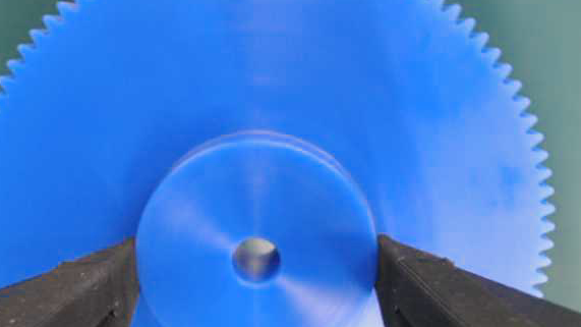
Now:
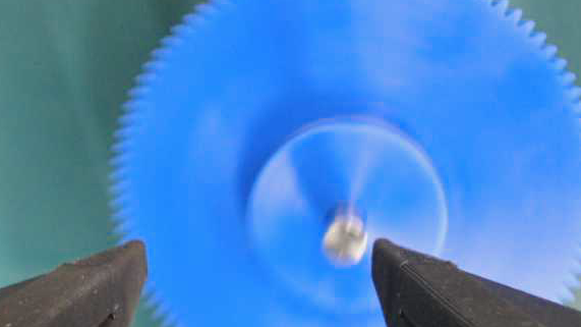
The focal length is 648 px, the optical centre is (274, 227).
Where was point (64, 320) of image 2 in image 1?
on the gripper
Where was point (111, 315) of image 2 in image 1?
on the gripper
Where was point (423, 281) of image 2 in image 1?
on the gripper
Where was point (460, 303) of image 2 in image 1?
on the gripper
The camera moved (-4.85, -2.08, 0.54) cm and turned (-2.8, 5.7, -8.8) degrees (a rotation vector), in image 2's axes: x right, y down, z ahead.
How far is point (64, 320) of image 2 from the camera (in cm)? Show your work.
In image 1: it moves with the camera, so can't triangulate
Depth ≈ 11.9 cm
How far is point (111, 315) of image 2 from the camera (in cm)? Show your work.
In image 1: it moves with the camera, so can't triangulate
Depth ≈ 15.0 cm
